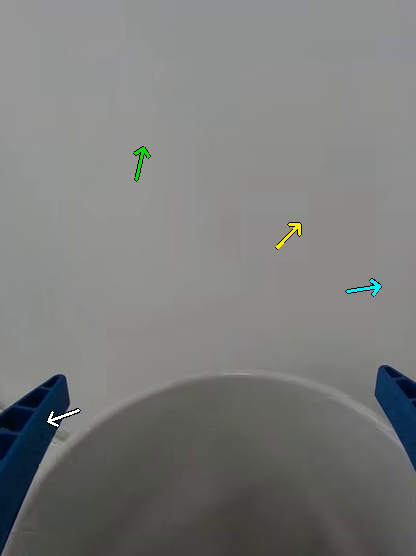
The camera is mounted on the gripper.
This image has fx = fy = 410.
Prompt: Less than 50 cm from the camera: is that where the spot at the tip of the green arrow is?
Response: yes

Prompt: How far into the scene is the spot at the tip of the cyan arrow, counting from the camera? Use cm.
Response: roughly 26.8 cm

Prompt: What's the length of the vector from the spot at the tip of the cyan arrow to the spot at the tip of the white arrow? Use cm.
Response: roughly 21.6 cm

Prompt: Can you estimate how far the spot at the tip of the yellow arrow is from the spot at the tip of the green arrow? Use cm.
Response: roughly 15.2 cm

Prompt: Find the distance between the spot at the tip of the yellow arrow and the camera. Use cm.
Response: roughly 29.3 cm

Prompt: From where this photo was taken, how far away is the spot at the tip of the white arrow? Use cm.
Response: roughly 13.2 cm

